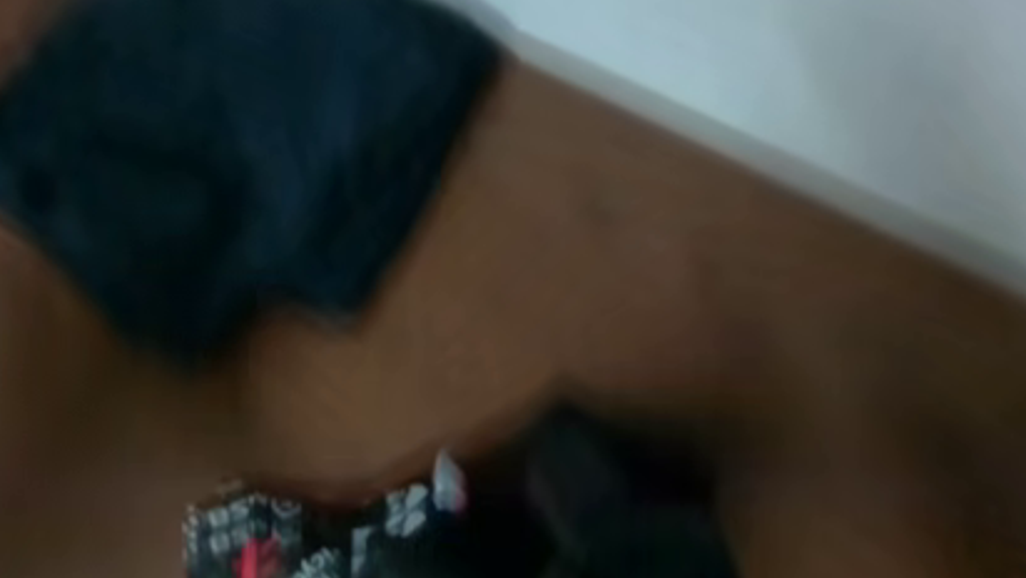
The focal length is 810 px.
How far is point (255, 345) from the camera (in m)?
0.537
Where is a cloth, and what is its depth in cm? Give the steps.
Pixel: (227, 115)
Edges: (34, 48), (406, 234)
Span in pixels = sqrt((406 - 34)^2 + (234 - 48)^2) = 416 px
True span ≈ 26.6 cm
Distance from the camera = focal length * true span / span in pixels = 810 * 26.6 / 416 = 51.8 cm
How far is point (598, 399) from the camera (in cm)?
53.4
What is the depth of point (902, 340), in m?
0.563
